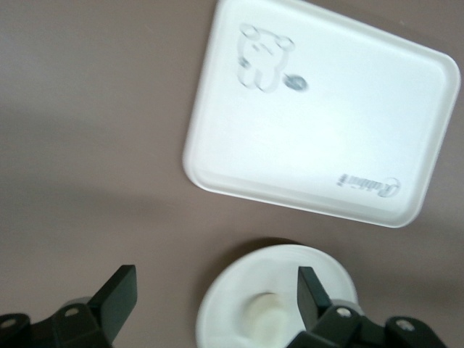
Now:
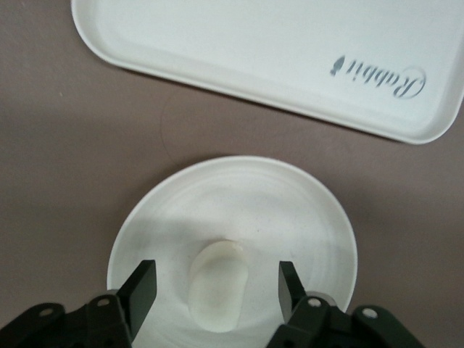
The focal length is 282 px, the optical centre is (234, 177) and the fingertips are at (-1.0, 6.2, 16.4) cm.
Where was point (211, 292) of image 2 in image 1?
[265, 330]
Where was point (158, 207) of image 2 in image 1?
[229, 276]
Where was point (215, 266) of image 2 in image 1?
[265, 312]
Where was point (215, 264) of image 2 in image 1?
[265, 311]
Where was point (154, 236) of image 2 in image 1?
[225, 294]
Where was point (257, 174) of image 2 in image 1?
[291, 251]
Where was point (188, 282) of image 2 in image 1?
[248, 323]
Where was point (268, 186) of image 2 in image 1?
[298, 257]
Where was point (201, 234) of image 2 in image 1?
[253, 290]
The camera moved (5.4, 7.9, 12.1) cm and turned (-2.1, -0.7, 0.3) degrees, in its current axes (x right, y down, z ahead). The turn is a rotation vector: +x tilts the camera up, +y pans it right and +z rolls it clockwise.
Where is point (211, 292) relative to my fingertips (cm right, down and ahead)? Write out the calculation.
Same point in image 1: (265, 330)
Lens distortion: small
With the camera's turn undone = (265, 330) rotated by (2.1, 0.7, -0.3) degrees = (269, 317)
Disparity in x = 269 − 211 = 58 px
Pixels from centre = 269 − 234 = 35 px
Depth = (focal length × move right − pixels from centre × move ahead) / disparity = (282 × 5.4 − 35 × 12.1) / 58 = (1522.8 − 423.5) / 58 = 1099.3 / 58 = 19.0 cm
Right of the camera = (x − centre x) × depth / focal length = (211 − 234) × 19.0 / 282 = -1.5 cm
Down from the camera = (y − centre y) × depth / focal length = (292 − 177) × 19.0 / 282 = 7.7 cm
Offset = (right, down, depth) − fingertips = (-1.5, 7.7, 19.0) − (-1.0, 6.2, 16.4) = (-0.5, 1.5, 2.6) cm
Is that point where the fingertips would close? no
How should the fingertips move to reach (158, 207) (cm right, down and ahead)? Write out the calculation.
Same point in image 1: (229, 276)
Lens distortion: small
With the camera's turn undone = (229, 276) rotated by (2.1, 0.7, -0.3) degrees = (233, 265)
Disparity in x = 233 − 158 = 75 px
Pixels from centre = 233 − 234 = -1 px
Depth = (focal length × move right − pixels from centre × move ahead) / disparity = (282 × 5.4 − (-1) × 12.1) / 75 = (1522.8 − (-12.1)) / 75 = 1534.9 / 75 = 20.5 cm
Right of the camera = (x − centre x) × depth / focal length = (158 − 234) × 20.5 / 282 = -5.5 cm
Down from the camera = (y − centre y) × depth / focal length = (207 − 177) × 20.5 / 282 = 2.2 cm
Offset = (right, down, depth) − fingertips = (-5.5, 2.2, 20.5) − (-1.0, 6.2, 16.4) = (-4.5, -4.0, 4.1) cm
Is that point where the fingertips would close? no
